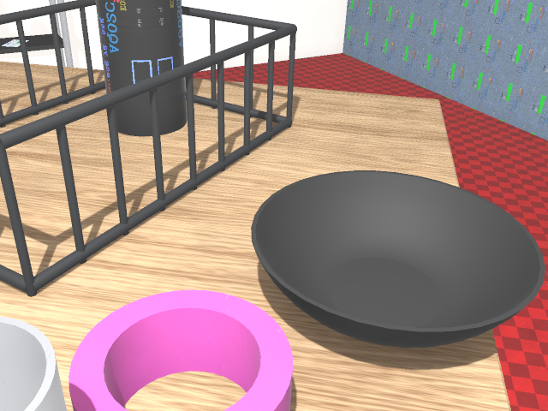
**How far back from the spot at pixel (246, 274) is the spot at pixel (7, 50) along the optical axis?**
143.2cm behind.

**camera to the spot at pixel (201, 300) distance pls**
Close to 32.0cm.

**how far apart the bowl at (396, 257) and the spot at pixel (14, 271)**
About 27.8cm.

